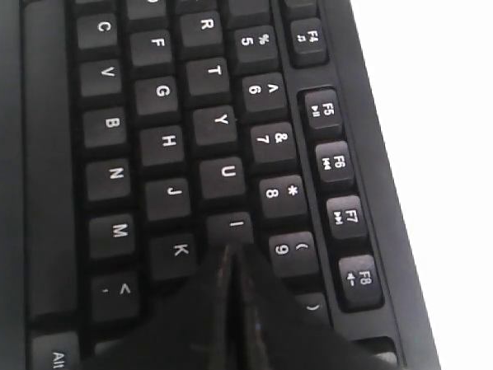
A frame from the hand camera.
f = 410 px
[INFO] the keyboard at (155,148) depth from viewpoint: 14 centimetres
[INFO] fingertip line-up move for the keyboard at (155,148): left 3 centimetres / up 4 centimetres
